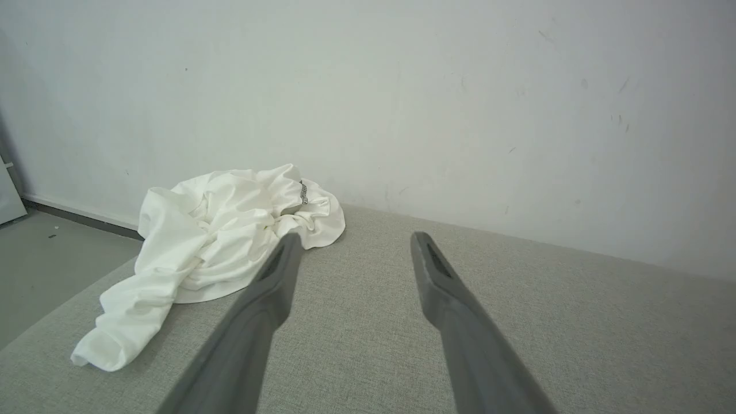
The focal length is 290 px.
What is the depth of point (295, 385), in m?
0.23
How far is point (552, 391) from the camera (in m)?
0.23
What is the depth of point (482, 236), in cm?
46.4
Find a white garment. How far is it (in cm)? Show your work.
Pixel: (213, 226)
Edge pixels: (150, 189), (215, 298)
Apparent span = sqrt((215 - 150)**2 + (298 - 189)**2) = 127 px
Actual span ~ 14.1 cm
Depth = focal length * actual span / apparent span = 290 * 14.1 / 127 = 32.2 cm
